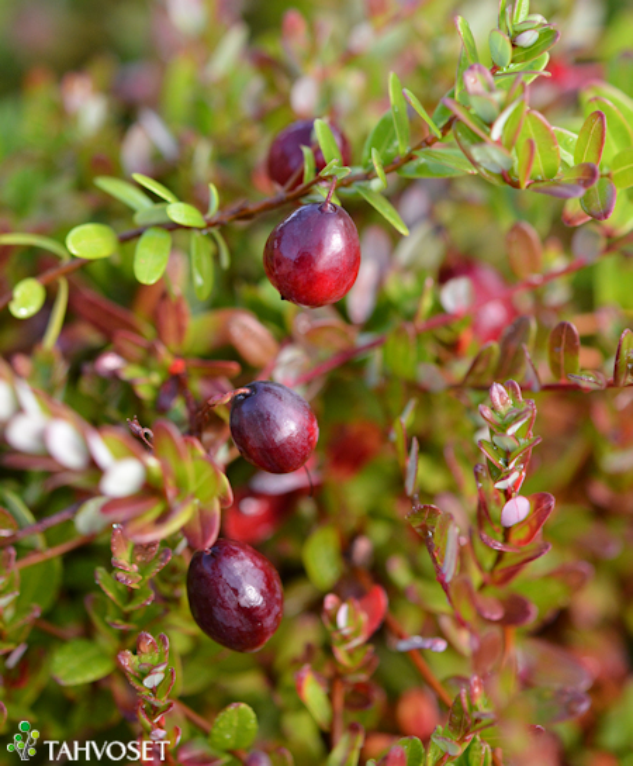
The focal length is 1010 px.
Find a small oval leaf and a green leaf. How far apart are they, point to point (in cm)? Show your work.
Small oval leaf: pixel (152, 255), depth ~ 16.8 cm
Green leaf: pixel (400, 114), depth ~ 16.1 cm
Difference in the image plane ~ 4.6 cm
Depth difference = 16.8 - 16.1 = 0.7 cm
Distance = sqrt(difference in the image plane**2 + depth difference**2) = sqrt(4.6**2 + 0.7**2) = 4.7 cm
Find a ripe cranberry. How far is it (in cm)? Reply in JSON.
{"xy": [235, 594], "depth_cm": 15.2}
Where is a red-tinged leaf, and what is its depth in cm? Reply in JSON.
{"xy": [438, 538], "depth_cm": 16.1}
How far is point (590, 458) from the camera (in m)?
0.226
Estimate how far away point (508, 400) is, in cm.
15.6
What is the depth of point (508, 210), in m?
0.225
